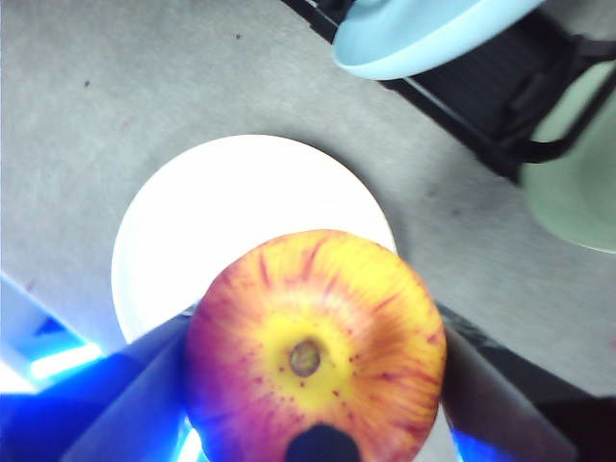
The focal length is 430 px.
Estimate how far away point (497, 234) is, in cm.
34.0
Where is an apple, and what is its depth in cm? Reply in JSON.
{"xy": [315, 332], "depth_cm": 9.3}
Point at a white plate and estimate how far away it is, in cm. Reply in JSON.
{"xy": [234, 192], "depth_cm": 33.1}
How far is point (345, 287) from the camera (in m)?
0.095
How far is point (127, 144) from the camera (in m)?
0.334
